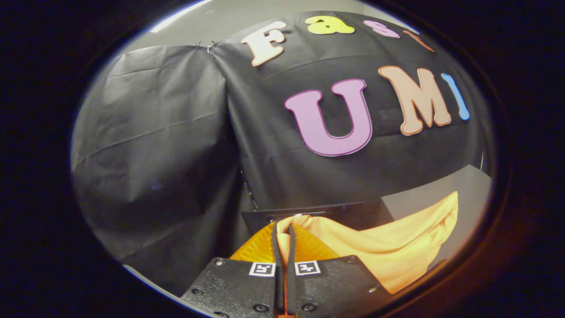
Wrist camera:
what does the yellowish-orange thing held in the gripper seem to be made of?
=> it looks like soft fabric.
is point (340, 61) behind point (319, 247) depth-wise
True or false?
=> True.
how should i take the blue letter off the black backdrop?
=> hold it by its edges and ease it off slowly so neither it nor the backdrop gets damaged.
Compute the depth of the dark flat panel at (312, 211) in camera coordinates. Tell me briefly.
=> Somewhere near 34.2 cm.
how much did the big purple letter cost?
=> can't tell from the photo
